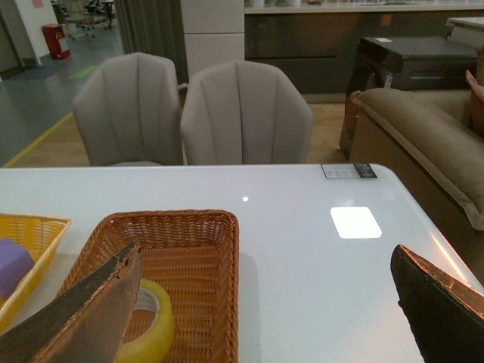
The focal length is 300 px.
Operator: How far left or right of the fingertips is the tape seen at x=148, y=348? (in m)
Robot: Left 0.120 meters.
Operator: By how much should the gripper move forward to bring its tips level with the tape seen at x=148, y=348? (in m)
Robot: 0.134 meters.
Operator: In the wrist camera, up or down from the end effector centerline, how far is the tape seen at x=148, y=348? (in m)
Robot: Down 0.277 meters.
